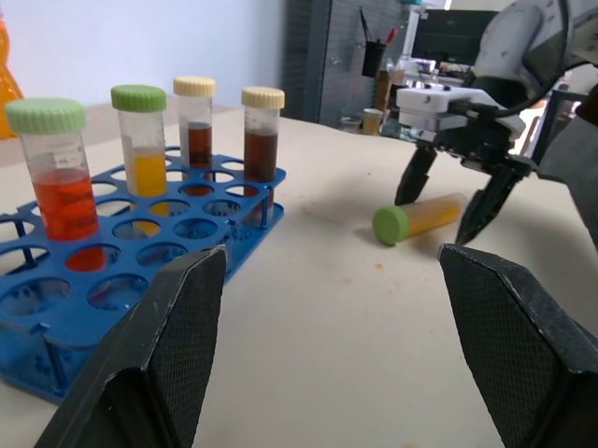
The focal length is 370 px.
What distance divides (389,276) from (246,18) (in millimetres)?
953

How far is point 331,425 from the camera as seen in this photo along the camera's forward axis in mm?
174

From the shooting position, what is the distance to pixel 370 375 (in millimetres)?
202

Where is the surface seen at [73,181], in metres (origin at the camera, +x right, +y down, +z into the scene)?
(-0.122, -0.024, 0.200)

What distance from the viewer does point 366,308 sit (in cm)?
25.2

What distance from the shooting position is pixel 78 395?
0.181 ft

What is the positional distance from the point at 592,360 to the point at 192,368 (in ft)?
0.23

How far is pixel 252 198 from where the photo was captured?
290 millimetres

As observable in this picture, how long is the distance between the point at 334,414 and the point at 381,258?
157 millimetres

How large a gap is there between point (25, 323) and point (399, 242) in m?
0.27

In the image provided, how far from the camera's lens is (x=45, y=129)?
17.8 centimetres

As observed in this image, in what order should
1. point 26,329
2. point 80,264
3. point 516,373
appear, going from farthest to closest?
point 80,264
point 26,329
point 516,373

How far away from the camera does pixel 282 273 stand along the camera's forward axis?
0.28 metres

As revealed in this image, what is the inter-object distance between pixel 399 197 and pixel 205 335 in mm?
323

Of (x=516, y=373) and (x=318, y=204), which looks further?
(x=318, y=204)

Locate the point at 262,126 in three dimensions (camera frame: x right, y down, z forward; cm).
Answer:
(-2.8, -7.9, 29.5)

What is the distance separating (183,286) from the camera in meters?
0.07

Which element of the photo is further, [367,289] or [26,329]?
[367,289]

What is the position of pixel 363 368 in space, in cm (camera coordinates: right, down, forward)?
(3.7, 8.0, 20.6)

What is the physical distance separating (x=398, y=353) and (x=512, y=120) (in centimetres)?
19.7

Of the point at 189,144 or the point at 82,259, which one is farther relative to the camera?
the point at 189,144

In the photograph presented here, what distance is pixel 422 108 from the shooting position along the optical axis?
10.37 inches

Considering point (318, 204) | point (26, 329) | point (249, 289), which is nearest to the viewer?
point (26, 329)
